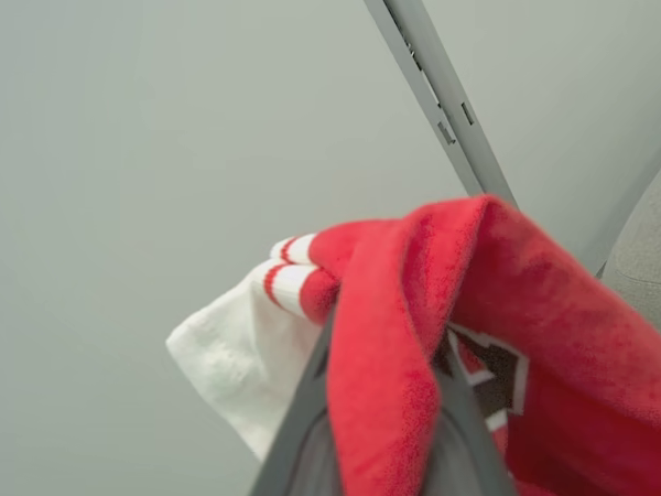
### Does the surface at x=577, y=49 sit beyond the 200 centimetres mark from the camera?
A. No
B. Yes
A. No

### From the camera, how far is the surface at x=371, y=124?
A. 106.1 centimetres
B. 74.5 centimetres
B. 74.5 centimetres

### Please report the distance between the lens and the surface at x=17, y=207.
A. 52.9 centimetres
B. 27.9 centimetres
A. 52.9 centimetres

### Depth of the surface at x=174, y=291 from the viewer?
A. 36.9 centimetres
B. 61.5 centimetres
B. 61.5 centimetres

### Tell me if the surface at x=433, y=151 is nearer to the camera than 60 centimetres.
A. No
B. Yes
A. No

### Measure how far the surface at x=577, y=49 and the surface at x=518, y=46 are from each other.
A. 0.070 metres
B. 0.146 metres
B. 0.146 metres

